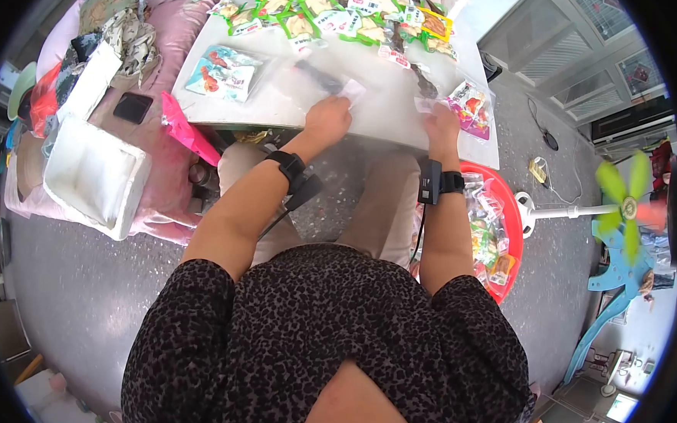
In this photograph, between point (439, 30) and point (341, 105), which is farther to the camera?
point (439, 30)

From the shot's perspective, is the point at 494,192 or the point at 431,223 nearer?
the point at 431,223

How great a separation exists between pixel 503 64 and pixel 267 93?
1.354 metres

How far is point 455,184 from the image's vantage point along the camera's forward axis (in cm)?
35.4

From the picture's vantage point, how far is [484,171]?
79.2 centimetres

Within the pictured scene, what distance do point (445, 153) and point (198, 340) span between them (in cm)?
42.7

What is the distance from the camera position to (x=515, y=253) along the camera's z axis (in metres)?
0.823

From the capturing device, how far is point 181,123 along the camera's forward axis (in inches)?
14.95

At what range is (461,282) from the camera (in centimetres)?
25.6

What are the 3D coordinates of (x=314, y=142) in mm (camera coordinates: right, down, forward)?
(-38, -111, 364)

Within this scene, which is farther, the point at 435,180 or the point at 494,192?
the point at 494,192

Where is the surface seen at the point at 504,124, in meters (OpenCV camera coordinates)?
(0.972, -0.509, 1.049)

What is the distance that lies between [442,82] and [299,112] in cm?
34.7

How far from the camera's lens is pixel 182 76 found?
0.382 meters

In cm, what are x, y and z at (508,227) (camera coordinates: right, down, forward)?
(75.2, 6.6, 83.4)

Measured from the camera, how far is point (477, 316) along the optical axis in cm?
17.4

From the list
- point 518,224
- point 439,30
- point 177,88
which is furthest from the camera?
point 518,224

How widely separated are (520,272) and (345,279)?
51.78 inches

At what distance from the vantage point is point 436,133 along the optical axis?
0.394 meters

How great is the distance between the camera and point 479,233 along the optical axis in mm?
812

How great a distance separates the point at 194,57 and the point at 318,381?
0.632m

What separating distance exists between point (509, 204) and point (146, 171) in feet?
4.097

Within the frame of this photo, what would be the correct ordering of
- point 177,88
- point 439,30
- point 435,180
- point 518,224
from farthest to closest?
point 518,224 → point 439,30 → point 177,88 → point 435,180
